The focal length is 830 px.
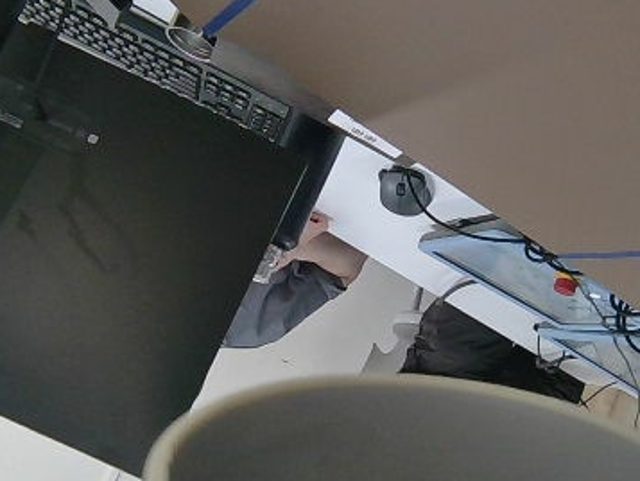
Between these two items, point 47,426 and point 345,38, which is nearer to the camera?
point 345,38

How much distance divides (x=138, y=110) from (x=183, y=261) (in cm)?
14.3

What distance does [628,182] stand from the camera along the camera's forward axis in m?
0.614

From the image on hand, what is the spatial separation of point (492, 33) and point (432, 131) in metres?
0.166

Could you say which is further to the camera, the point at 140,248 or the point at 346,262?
the point at 346,262

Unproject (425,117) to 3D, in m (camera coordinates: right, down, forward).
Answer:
(0.082, -0.095, 0.654)

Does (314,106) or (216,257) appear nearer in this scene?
(216,257)

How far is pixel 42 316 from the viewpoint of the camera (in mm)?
689

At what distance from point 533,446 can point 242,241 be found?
60.2 cm

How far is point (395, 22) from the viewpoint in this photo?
54.7cm

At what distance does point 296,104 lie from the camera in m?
0.828

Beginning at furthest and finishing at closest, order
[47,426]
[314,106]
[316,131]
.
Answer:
[316,131], [314,106], [47,426]

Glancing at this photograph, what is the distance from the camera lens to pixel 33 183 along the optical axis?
71.7 cm

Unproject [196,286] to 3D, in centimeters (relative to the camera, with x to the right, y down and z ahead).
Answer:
(-10.7, 4.0, 71.6)

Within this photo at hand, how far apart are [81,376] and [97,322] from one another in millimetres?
46

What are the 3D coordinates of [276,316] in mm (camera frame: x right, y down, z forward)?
(-81, 144, 1553)

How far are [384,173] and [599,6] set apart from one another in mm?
626

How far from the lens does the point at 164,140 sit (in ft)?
2.439

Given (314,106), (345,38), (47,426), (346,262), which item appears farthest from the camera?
(346,262)

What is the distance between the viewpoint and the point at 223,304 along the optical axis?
0.716 metres

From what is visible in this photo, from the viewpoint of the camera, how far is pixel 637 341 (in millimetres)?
1223

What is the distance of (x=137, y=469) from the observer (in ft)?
2.201

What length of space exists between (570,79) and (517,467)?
0.422m
